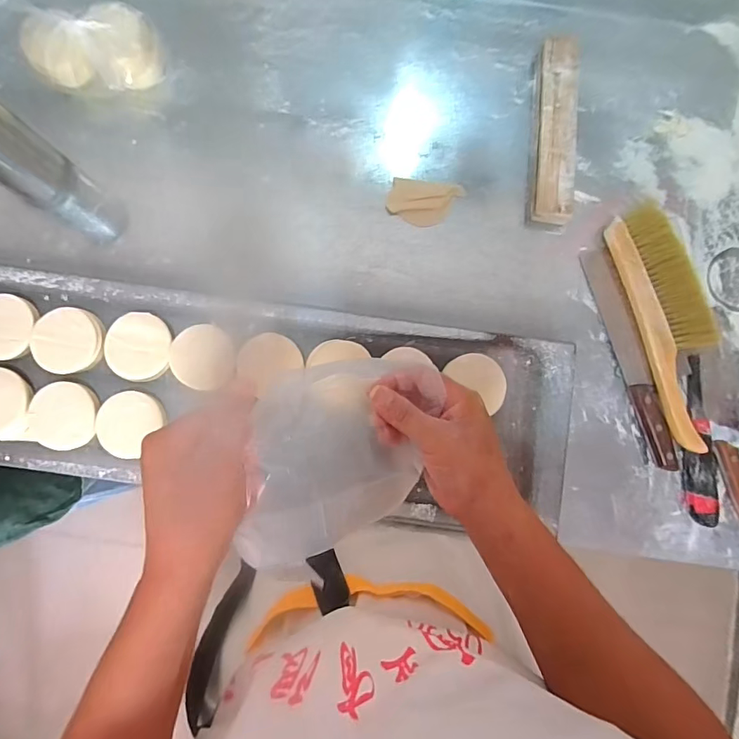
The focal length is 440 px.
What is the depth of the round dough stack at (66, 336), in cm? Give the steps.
Edges: (29, 341), (102, 341)
Real size parallel to the image plane ≈ 9.7 cm
Apparent size = 102 - 29 = 73 px
Distance = focal length * real size / apparent size = 440 * 9.7 / 73 = 58.5 cm
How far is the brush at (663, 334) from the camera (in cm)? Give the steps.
Edges: (623, 214), (704, 454)
Real size parallel to the image plane ≈ 34.9 cm
Apparent size = sqrt((704 - 623)^2 + (454 - 214)^2) = 253 px
Distance = focal length * real size / apparent size = 440 * 34.9 / 253 = 60.7 cm
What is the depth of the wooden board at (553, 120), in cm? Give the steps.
Edges: (560, 37), (549, 227)
Real size parallel to the image plane ≈ 27.4 cm
Apparent size = sqrt((560 - 549)^2 + (227 - 37)^2) = 190 px
Distance = focal length * real size / apparent size = 440 * 27.4 / 190 = 63.5 cm
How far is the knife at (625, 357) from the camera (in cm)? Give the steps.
Edges: (591, 248), (671, 471)
Real size parallel to the image plane ≈ 33.1 cm
Apparent size = sqrt((671 - 591)^2 + (471 - 248)^2) = 237 px
Distance = focal length * real size / apparent size = 440 * 33.1 / 237 = 61.5 cm
